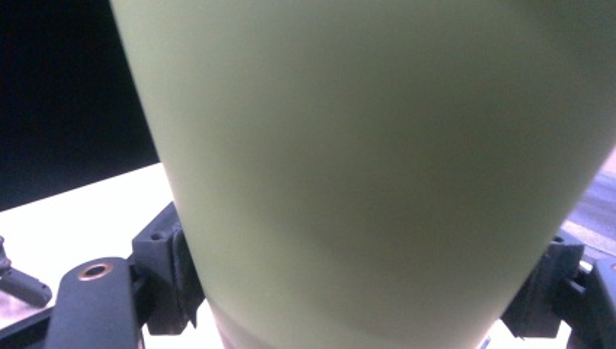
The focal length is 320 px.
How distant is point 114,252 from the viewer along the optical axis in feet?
1.11

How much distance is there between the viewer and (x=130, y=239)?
355 millimetres

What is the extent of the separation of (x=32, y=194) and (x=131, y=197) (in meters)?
0.34

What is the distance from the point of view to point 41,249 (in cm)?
33.7

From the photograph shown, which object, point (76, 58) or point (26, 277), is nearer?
point (26, 277)

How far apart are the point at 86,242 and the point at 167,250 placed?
36.2 centimetres

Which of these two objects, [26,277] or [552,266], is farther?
[26,277]

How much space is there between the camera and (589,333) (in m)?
0.06

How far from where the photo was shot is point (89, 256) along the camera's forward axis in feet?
1.09

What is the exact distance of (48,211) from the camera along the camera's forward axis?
387 millimetres

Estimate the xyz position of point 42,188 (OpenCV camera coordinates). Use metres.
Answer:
(-0.517, 0.027, 0.613)

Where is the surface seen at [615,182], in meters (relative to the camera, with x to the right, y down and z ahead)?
(1.780, 0.048, 1.817)

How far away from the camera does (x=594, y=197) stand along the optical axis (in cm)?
168.6

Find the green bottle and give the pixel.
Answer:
(363, 159)

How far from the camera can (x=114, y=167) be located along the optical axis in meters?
0.68

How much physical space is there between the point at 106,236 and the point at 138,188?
0.10m

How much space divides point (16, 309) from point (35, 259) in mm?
61

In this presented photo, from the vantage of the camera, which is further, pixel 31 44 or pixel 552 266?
pixel 31 44
